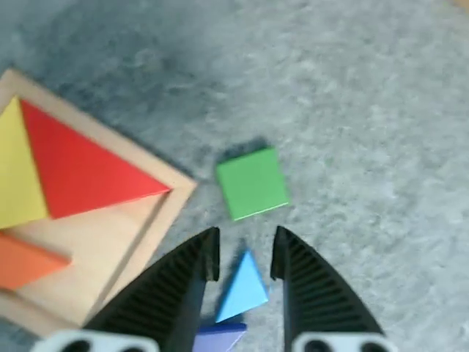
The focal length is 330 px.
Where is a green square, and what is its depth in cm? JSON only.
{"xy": [253, 182], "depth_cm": 19.2}
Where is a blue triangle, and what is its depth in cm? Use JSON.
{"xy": [241, 287], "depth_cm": 19.5}
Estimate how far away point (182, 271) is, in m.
0.100
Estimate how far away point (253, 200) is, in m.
0.193
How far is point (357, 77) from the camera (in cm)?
20.4
